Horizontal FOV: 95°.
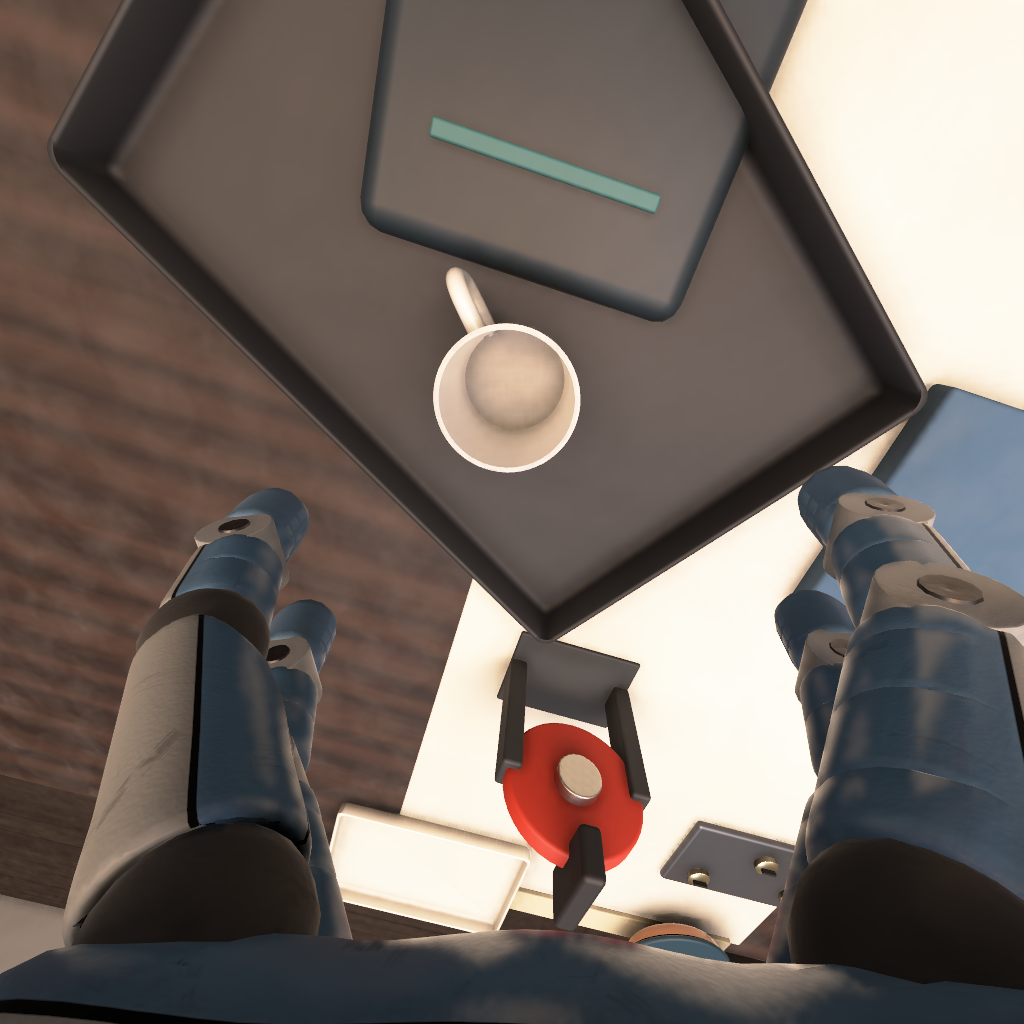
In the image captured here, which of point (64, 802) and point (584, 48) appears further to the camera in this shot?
point (64, 802)

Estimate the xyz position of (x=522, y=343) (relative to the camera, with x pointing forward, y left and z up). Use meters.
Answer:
(0.328, -0.007, 0.118)

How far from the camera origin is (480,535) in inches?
15.76

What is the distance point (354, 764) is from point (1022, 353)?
700 mm

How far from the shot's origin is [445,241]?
0.297 m

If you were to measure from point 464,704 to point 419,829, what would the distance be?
0.202 meters

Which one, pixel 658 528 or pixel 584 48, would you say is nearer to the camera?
pixel 584 48

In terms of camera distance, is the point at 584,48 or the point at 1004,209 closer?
the point at 584,48

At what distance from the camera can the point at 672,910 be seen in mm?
617

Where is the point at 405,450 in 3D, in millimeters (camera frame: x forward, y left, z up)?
(373, 85, 49)

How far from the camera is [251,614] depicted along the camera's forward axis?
80 mm

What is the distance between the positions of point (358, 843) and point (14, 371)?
0.607 m

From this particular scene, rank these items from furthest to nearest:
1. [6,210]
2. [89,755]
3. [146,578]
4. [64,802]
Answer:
[64,802], [89,755], [146,578], [6,210]

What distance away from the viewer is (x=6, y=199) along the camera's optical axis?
12.67 inches

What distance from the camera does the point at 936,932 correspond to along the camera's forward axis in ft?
0.106

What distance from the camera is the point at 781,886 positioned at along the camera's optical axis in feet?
1.858

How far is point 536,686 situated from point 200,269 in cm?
44.1

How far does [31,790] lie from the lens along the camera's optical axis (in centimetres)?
188.9

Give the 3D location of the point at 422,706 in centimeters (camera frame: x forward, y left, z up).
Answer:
(49.5, 9.5, -20.6)

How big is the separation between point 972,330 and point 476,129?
349 millimetres

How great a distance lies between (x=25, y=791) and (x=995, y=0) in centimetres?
310.8

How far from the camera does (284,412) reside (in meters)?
0.372

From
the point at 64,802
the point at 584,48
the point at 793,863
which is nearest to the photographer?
the point at 793,863
